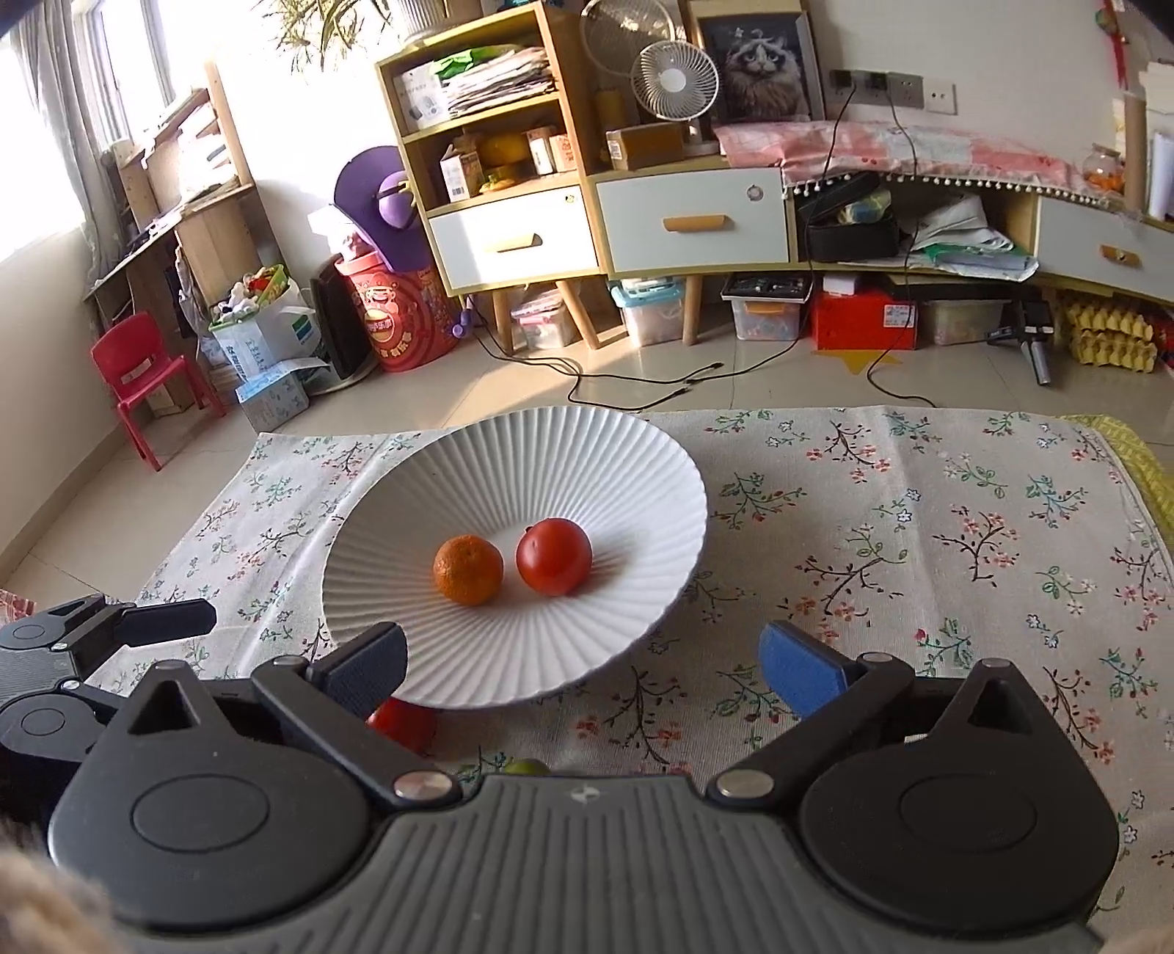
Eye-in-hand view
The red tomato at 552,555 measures 37 mm across.
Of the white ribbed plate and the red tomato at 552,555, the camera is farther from the white ribbed plate.
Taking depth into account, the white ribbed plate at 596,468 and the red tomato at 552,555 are 77 mm apart.
